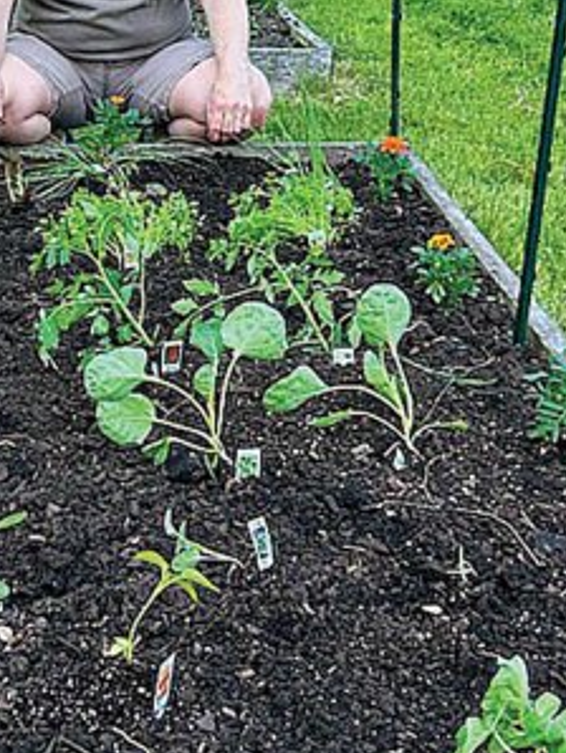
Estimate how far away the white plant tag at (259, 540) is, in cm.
173.3
